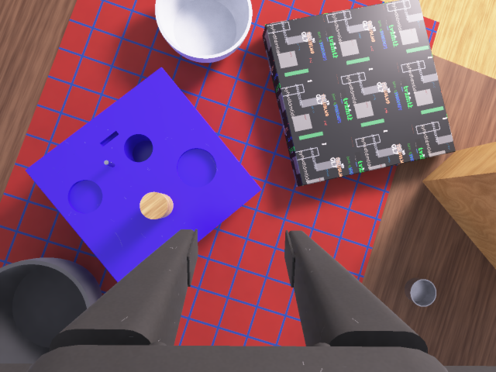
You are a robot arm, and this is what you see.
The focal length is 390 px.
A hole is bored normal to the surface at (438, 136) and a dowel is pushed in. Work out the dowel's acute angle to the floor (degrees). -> around 90 degrees
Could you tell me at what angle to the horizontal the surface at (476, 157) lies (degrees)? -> around 90 degrees
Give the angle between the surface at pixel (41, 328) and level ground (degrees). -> around 0 degrees
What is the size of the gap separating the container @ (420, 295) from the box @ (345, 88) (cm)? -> around 13.7 cm
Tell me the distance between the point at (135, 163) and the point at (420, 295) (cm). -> around 36.5 cm
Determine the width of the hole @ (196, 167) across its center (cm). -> around 4.0 cm
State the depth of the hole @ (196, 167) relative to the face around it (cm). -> around 0.6 cm
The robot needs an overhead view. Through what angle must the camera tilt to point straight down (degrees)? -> around 6 degrees
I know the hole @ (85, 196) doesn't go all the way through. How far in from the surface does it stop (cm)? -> around 0.5 cm
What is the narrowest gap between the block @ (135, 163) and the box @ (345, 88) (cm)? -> around 4.9 cm
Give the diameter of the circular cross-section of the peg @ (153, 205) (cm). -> around 2.4 cm
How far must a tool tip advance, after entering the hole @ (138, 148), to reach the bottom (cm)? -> around 4.0 cm
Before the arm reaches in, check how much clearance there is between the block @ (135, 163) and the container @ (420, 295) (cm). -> around 21.2 cm
